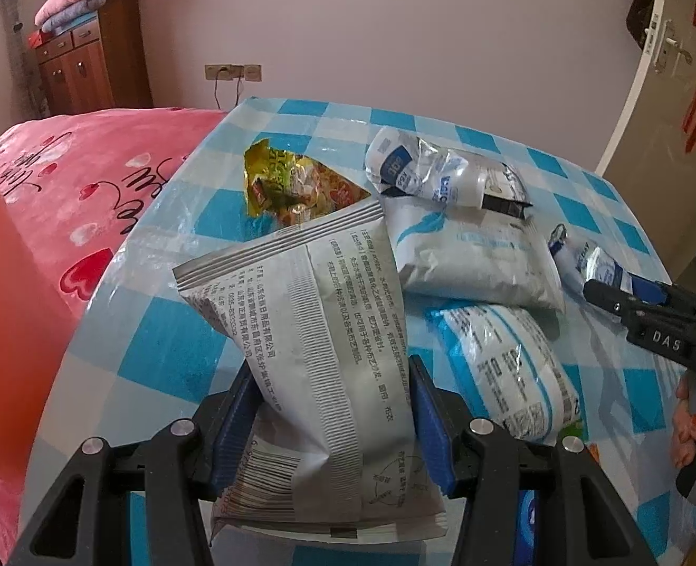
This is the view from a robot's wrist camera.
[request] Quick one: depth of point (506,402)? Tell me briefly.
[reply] Roughly 13.2 cm.
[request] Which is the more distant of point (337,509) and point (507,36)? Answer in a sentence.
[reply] Point (507,36) sits farther back.
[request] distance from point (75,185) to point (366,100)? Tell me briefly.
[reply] Roughly 123.4 cm.
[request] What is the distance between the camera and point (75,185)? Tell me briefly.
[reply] Approximately 41.5 cm.
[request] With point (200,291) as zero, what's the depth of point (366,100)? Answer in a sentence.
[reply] I'd say 118.2 cm.
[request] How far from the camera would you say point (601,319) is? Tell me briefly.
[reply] Roughly 20.5 cm from the viewpoint.
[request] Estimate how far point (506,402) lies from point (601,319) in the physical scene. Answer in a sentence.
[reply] It's about 15.5 cm.
